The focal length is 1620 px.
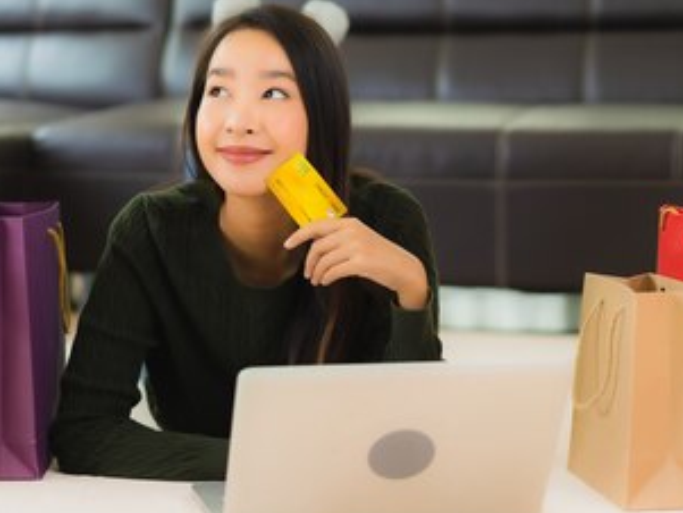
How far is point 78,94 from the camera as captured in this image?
4.19 meters

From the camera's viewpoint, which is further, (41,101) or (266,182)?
(41,101)

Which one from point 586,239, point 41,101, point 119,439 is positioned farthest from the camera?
point 41,101

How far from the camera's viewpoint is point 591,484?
4.78ft

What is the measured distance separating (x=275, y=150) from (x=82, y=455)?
1.16 ft

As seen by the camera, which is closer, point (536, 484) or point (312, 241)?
point (536, 484)

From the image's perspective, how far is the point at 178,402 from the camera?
1777 millimetres

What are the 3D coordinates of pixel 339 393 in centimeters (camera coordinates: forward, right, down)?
(124, 0, 10)

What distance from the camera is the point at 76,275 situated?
12.0ft

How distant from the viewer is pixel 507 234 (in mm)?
3251

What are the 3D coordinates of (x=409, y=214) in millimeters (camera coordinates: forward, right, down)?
(1725, 72, -45)

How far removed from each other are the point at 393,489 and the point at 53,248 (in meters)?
0.47

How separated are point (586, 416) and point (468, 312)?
6.67ft

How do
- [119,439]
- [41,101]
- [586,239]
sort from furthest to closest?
1. [41,101]
2. [586,239]
3. [119,439]

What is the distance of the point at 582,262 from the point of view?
320 cm

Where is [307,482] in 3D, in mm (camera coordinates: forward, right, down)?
(1259, -26, 174)

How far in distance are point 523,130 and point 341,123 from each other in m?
1.62

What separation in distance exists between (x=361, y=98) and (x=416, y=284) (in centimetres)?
236

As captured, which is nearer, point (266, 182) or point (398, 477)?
point (398, 477)

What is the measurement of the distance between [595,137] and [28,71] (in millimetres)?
1702

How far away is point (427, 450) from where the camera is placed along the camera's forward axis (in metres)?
1.27

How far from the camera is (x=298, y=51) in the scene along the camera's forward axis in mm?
1633

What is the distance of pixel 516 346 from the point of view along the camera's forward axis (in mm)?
3169
